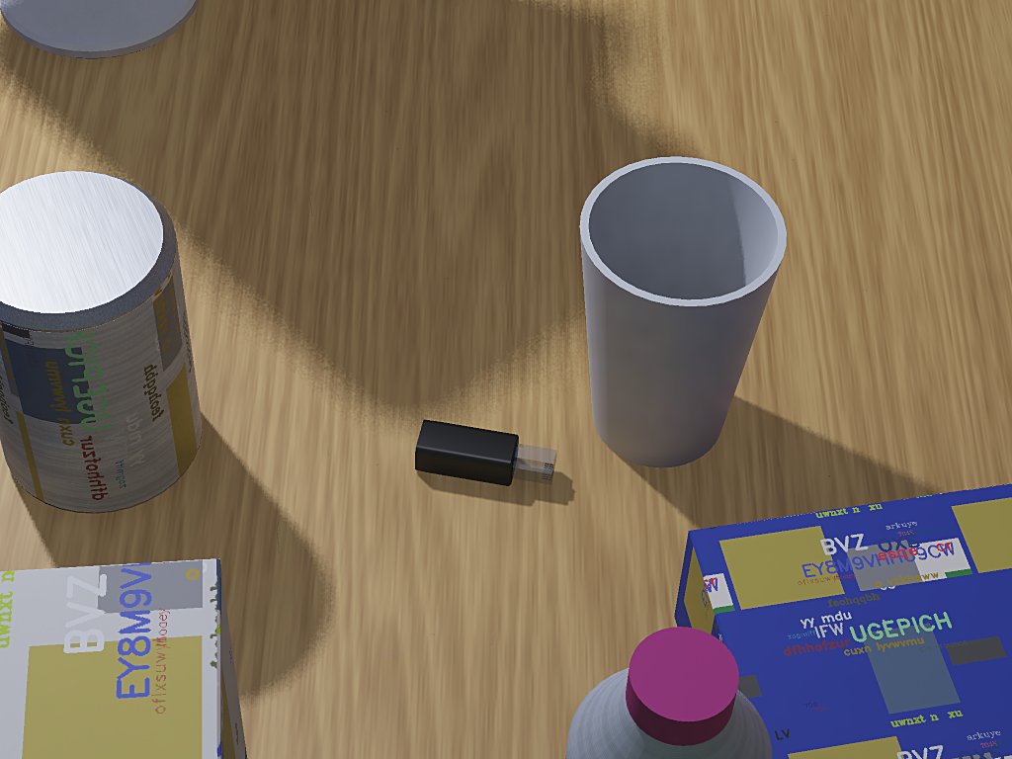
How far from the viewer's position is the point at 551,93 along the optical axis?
907 millimetres

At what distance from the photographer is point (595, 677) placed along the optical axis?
2.349ft

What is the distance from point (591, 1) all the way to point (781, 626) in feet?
1.25

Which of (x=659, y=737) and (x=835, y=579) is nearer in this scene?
(x=659, y=737)

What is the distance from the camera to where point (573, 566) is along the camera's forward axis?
0.74m

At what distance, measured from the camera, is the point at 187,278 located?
0.83 metres

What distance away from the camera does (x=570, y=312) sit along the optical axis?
82.4cm

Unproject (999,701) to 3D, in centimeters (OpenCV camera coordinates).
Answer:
(15.7, 10.2, 65.2)

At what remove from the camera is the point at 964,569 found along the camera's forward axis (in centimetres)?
68.4

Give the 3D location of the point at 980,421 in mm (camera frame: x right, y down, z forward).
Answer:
(184, 16, 794)

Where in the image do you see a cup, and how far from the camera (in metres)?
(662,342), 0.708 metres

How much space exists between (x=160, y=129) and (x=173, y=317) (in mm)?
203

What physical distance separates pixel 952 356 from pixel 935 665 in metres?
0.19

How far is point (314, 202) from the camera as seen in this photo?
0.86m

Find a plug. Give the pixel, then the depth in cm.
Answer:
[480, 455], 75.8 cm

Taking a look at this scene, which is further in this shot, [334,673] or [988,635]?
[334,673]

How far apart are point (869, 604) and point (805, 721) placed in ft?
0.17

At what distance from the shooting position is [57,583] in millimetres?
543

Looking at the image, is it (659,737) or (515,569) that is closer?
(659,737)
